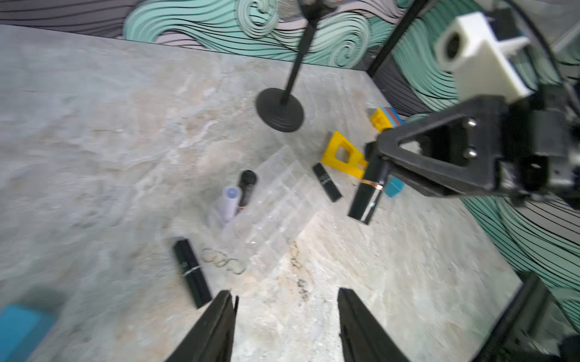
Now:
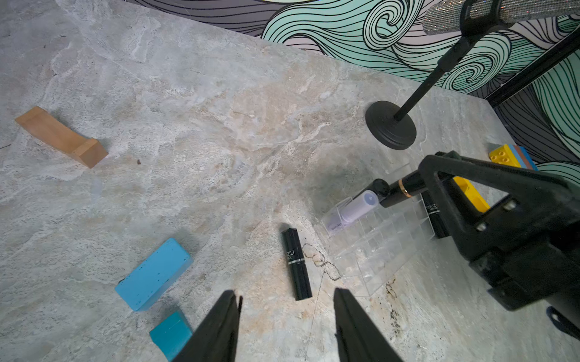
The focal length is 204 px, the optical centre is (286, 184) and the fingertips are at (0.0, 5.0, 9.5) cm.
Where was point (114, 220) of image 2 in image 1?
out of view
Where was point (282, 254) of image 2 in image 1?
[178, 268]
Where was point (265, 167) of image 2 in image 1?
[145, 183]
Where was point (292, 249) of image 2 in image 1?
[184, 260]
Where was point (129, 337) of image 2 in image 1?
out of view
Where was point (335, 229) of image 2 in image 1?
[227, 226]
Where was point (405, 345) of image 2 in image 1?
[313, 305]
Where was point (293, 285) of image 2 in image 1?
[192, 296]
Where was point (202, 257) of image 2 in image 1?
[73, 307]
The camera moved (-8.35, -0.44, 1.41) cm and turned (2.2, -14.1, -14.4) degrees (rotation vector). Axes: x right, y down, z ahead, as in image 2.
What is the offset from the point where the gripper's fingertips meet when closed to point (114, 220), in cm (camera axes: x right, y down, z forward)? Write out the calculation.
Same point in image 1: out of view, so can't triangulate
Estimated depth ≈ 22.0 cm
Right of the camera ≈ -18.5 cm
Down from the camera ≈ 3.6 cm
From the fingertips = (right, down, depth) − fingertips = (-18.5, 3.6, 22.0) − (0.0, 5.0, 9.5) = (-18.5, -1.4, 12.5) cm
If I closed now, would that point be between the fingertips? no
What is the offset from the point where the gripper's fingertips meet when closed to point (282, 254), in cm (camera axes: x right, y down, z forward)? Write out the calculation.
Same point in image 1: (178, 268)
Lens distortion: small
Corrected for the turn = (178, 268) rotated by (-2.2, 14.1, 14.4) degrees = (218, 247)
Disparity in x = 218 − 282 = -64 px
Pixels from centre = 218 − 286 = -68 px
Depth = (focal length × move right − pixels from centre × move ahead) ÷ disparity = (204 × (-8.35) − (-68) × 1.41) ÷ (-64) = (-1703.4 − (-95.88)) ÷ (-64) = -1607.52 ÷ (-64) = 25.1 cm
Right of the camera ≈ -0.5 cm
Down from the camera ≈ 8.0 cm
From the fingertips = (right, down, depth) − fingertips = (-0.5, 8.0, 25.1) − (0.0, 5.0, 9.5) = (-0.5, 3.0, 15.6) cm
If I closed now, would that point be between the fingertips? no
